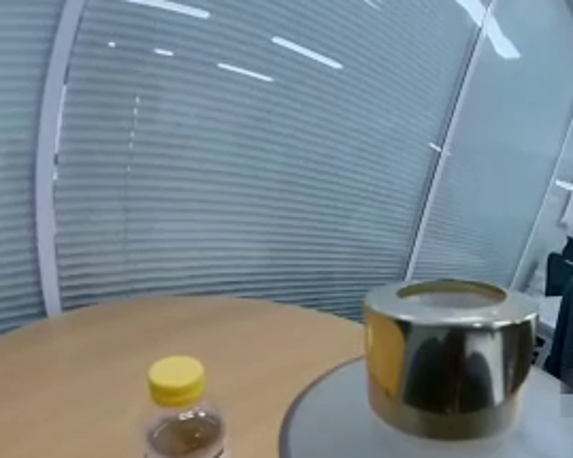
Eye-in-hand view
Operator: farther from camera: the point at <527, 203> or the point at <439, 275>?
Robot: the point at <527, 203>
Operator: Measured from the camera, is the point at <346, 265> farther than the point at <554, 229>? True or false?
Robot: false
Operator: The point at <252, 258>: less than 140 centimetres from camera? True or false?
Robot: true
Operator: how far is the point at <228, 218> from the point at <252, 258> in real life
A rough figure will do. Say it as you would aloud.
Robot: thirteen centimetres
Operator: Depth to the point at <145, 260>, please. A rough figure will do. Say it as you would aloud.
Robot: eighty centimetres
